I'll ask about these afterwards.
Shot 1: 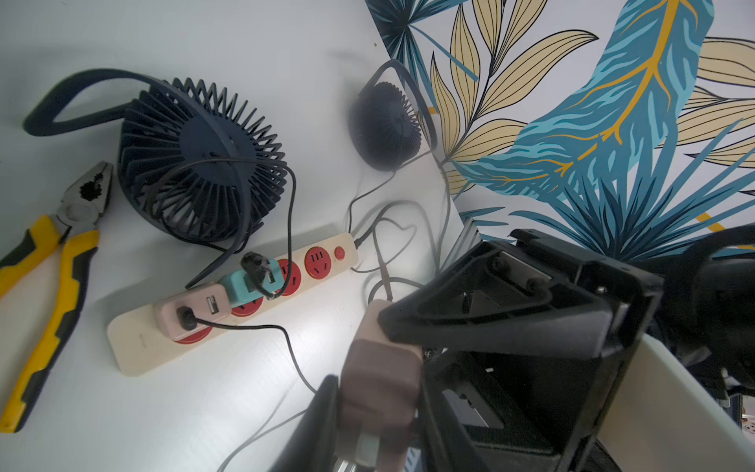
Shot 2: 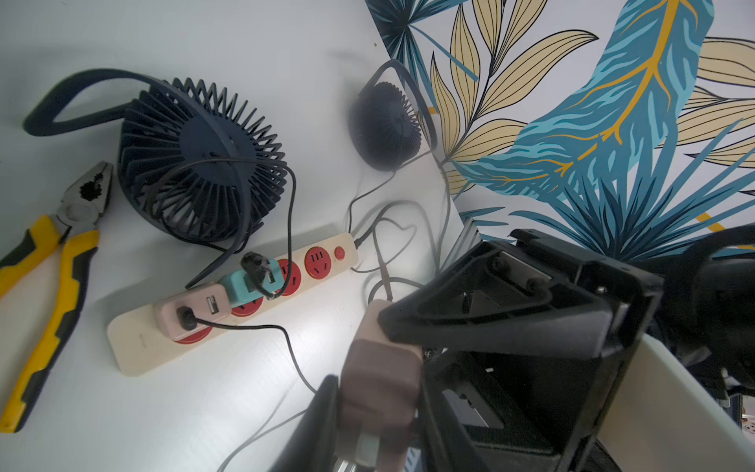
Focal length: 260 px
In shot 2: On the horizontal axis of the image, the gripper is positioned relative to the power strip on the right.
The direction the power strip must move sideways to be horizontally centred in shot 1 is right.
